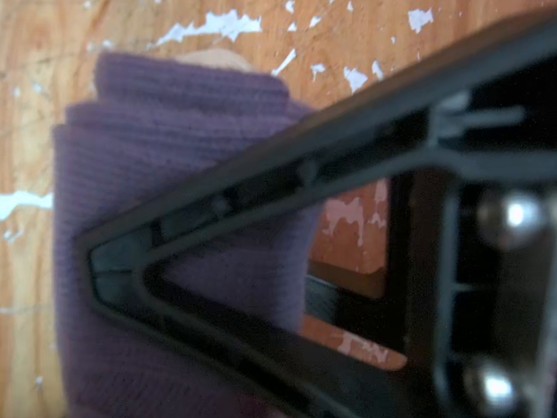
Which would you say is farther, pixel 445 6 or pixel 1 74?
pixel 445 6

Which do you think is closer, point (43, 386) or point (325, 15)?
point (43, 386)

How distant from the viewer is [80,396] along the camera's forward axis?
2.63 inches

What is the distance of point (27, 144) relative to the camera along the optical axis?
0.267ft

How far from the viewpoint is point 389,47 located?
0.164 metres

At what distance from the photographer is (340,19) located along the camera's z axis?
5.68 inches

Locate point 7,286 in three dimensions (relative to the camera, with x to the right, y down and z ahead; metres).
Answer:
(-0.066, 0.018, 0.081)

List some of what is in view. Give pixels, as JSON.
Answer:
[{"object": "purple roll", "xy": [175, 258]}]

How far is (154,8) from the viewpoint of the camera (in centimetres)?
9.9

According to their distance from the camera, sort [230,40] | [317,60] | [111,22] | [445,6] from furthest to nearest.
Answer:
[445,6]
[317,60]
[230,40]
[111,22]

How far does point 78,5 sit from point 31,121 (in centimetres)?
3.0

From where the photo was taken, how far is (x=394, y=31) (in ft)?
0.544

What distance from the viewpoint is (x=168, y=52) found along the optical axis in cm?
10.2

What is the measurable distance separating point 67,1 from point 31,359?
8.5cm

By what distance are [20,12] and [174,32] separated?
0.127ft

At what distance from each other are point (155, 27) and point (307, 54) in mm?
58

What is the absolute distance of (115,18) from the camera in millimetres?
92

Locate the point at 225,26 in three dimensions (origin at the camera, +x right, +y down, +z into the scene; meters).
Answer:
(-0.017, -0.054, 0.113)
